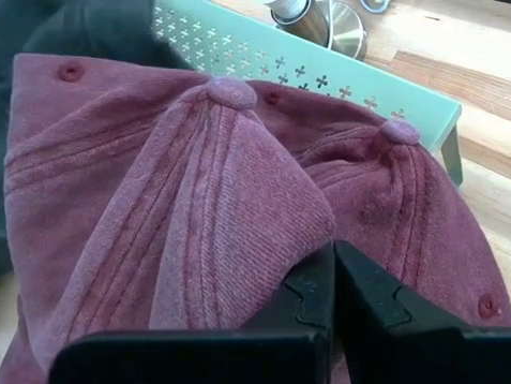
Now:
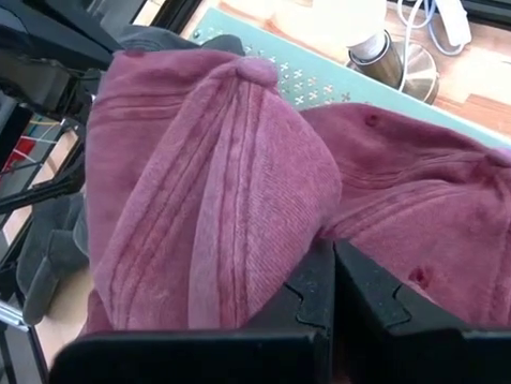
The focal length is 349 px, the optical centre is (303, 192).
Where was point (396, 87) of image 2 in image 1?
[326, 46]
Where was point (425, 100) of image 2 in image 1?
[355, 58]
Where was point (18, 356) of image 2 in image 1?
out of view
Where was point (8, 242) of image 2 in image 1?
out of view
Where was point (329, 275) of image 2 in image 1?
on the gripper
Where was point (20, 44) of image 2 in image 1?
out of view
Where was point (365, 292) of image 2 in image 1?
on the gripper
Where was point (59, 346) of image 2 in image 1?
out of view
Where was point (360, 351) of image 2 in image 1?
on the gripper
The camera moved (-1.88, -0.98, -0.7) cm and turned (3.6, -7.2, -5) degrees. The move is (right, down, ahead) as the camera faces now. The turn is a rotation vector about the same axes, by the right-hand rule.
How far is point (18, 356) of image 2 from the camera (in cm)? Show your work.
Same point in image 1: out of view, so can't triangulate
Depth by eye ≈ 60.1 cm
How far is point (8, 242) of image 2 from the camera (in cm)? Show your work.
Same point in image 1: out of view, so can't triangulate
Depth by eye ≈ 72.7 cm
